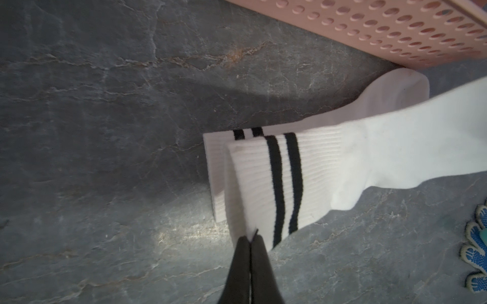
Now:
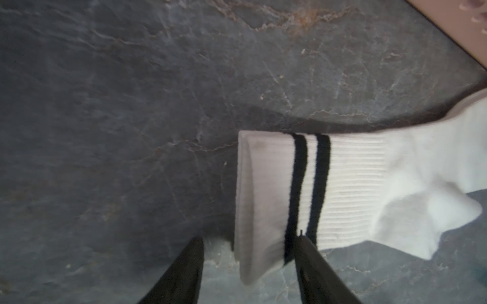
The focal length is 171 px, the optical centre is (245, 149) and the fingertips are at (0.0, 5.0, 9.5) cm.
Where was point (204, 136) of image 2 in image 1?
[180, 141]
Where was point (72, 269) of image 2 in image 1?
[109, 237]
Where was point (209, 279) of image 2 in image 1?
[199, 237]
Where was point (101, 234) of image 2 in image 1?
[123, 213]
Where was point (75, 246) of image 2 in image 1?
[109, 222]
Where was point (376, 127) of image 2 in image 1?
[304, 115]
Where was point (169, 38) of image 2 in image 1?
[150, 86]
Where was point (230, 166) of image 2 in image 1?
[201, 158]
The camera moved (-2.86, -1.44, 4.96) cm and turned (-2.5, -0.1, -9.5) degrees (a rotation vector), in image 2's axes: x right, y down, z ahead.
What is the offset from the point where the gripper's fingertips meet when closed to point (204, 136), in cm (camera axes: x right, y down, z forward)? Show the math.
Match in image 1: (180, 141)
Lens distortion: small
Corrected for the turn = (180, 141) rotated by (2.5, 0.1, 9.5) degrees = (183, 123)
Shift in x = 183 − 204 = -21 px
Pixels from centre = 183 − 245 = -62 px
Depth = (focal length × move right − pixels from centre × move ahead) ÷ shift = (171 × (-2.86) − (-62) × 4.96) ÷ (-21) = (-489.06 − (-307.52)) ÷ (-21) = -181.54 ÷ (-21) = 8.6 cm
Right of the camera = (x − centre x) × depth ÷ focal length = (204 − 245) × 8.6 ÷ 171 = -2.1 cm
Down from the camera = (y − centre y) × depth ÷ focal length = (136 − 149) × 8.6 ÷ 171 = -0.7 cm
Offset = (right, down, depth) − fingertips = (-2.1, -0.7, 8.6) − (0.0, 5.0, 9.5) = (-2.1, -5.7, -0.9) cm
Between the fingers? no
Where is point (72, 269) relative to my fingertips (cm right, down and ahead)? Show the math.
Match in image 1: (109, 237)
Lens distortion: small
Corrected for the turn = (109, 237) rotated by (2.5, 0.1, 9.5) degrees = (100, 205)
Shift in y = 205 − 269 = -64 px
Pixels from centre = 205 − 149 = 56 px
Depth = (focal length × move down − pixels from centre × move ahead) ÷ shift = (171 × (-1.44) − 56 × 4.96) ÷ (-64) = (-246.24 − 277.76) ÷ (-64) = -524 ÷ (-64) = 8.2 cm
Right of the camera ≈ -8.3 cm
Down from the camera ≈ 5.4 cm
Offset = (right, down, depth) − fingertips = (-8.3, 5.4, 8.2) − (0.0, 5.0, 9.5) = (-8.3, 0.4, -1.3) cm
Between the fingers? no
